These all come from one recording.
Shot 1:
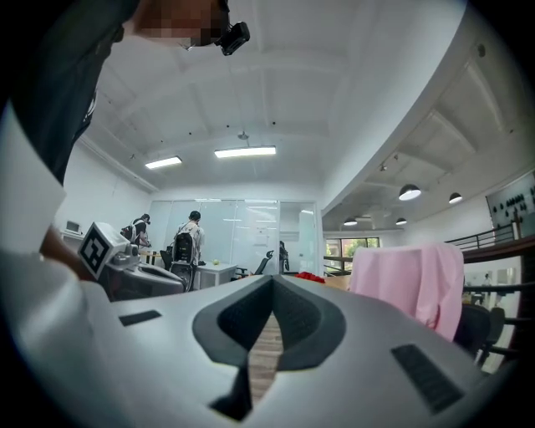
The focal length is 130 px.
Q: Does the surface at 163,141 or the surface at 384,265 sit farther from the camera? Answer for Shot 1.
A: The surface at 163,141, I'd say.
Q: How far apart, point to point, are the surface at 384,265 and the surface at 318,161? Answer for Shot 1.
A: I'd say 3.76 m.
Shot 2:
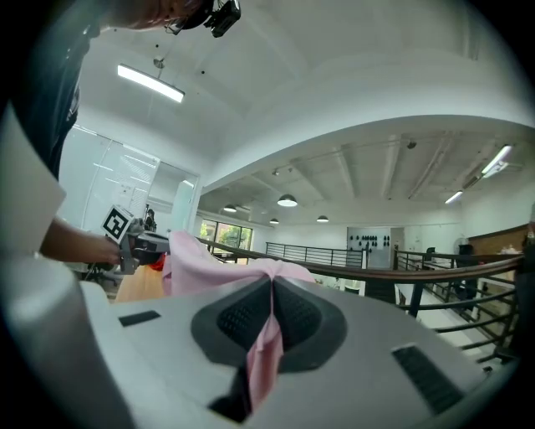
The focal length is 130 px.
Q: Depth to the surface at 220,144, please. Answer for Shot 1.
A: Looks like 2.98 m.
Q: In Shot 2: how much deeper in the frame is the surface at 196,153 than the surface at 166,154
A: Looks like 0.54 m.
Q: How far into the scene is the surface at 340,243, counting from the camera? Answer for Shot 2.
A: Roughly 6.08 m from the viewpoint.
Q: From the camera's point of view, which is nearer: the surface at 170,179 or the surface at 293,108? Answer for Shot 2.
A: That's the surface at 293,108.
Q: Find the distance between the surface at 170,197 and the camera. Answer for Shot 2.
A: 2.43 m or so.
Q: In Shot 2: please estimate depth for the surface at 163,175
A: It's roughly 2.22 m from the lens.
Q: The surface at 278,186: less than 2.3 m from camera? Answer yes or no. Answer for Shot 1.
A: no
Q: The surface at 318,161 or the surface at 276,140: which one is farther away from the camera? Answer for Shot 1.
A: The surface at 318,161 is more distant.
